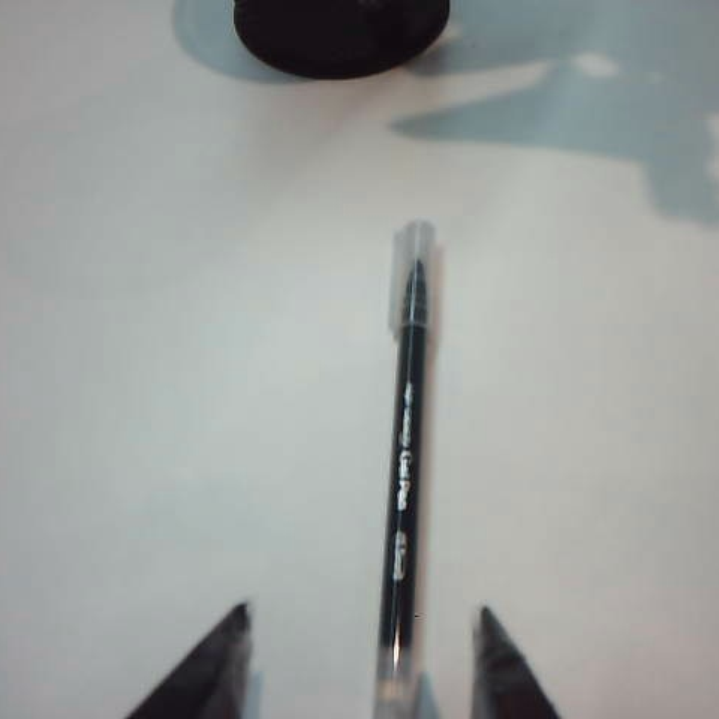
[INFO] tool-frame planar fingertip move to the pen at x=412, y=243: 0.1 inches to the right, 0.4 inches up
[INFO] fingertip plane to the pen at x=412, y=243: 5.3 inches
